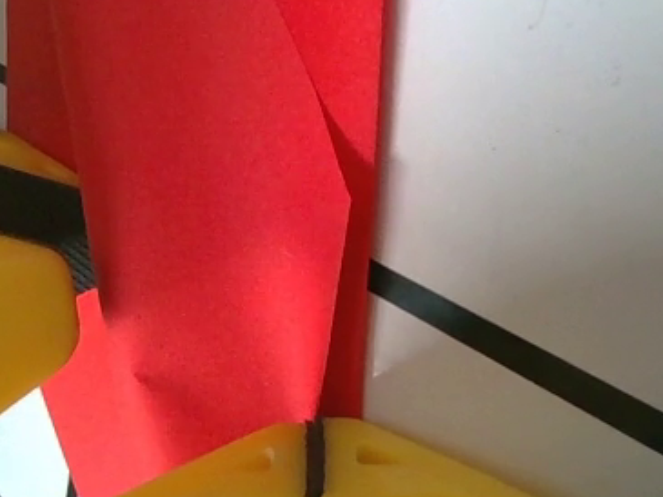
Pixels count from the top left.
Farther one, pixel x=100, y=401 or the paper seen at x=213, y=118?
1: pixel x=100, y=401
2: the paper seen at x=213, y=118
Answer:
1
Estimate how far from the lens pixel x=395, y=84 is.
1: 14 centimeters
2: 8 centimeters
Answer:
2
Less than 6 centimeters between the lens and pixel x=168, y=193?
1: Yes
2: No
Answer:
2
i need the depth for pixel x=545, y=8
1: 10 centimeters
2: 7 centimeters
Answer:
2
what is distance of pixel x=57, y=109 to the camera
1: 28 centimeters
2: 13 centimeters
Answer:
2
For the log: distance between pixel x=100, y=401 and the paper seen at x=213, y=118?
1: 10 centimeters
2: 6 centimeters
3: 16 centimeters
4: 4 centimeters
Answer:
2
